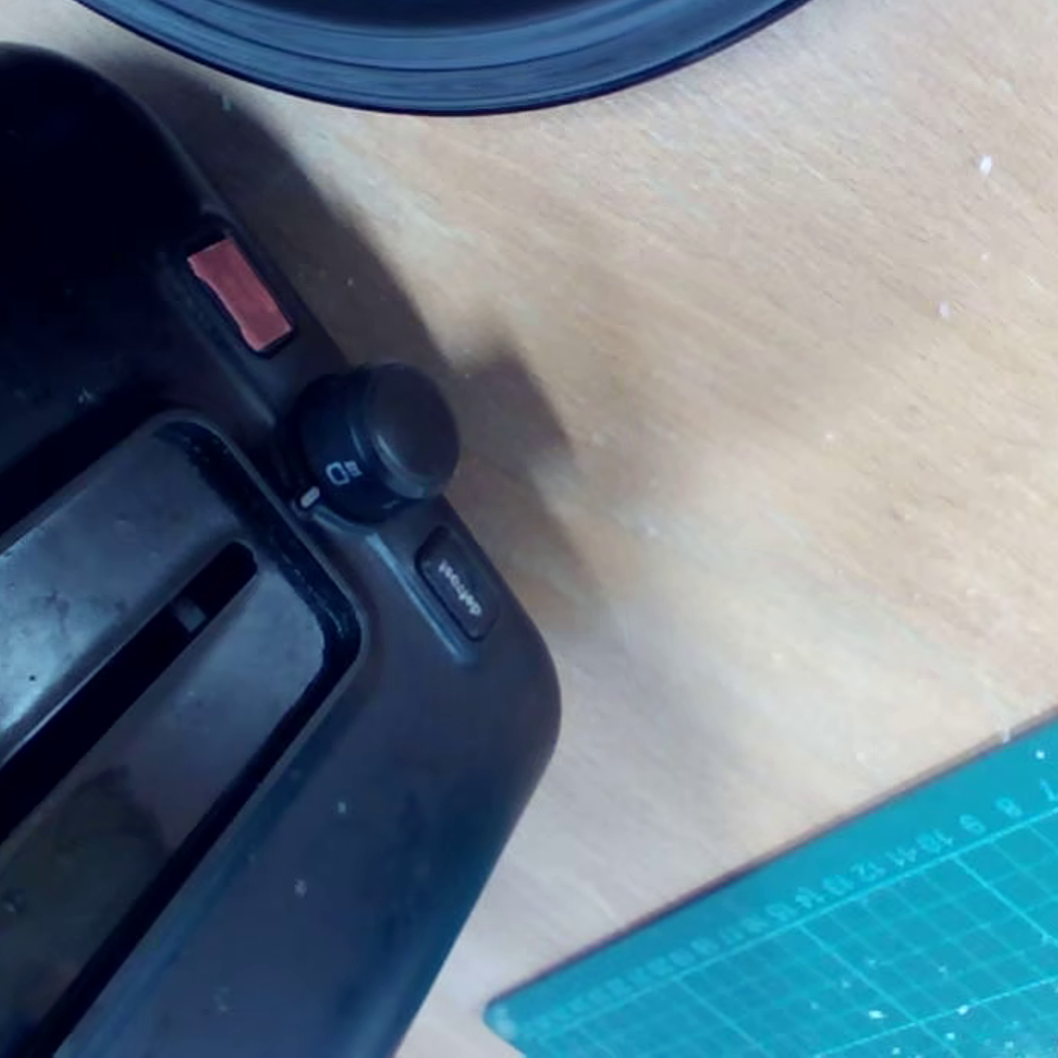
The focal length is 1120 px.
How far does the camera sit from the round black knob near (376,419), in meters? Around 0.262 m.
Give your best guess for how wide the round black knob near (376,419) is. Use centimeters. The round black knob near (376,419): about 3.8 cm.
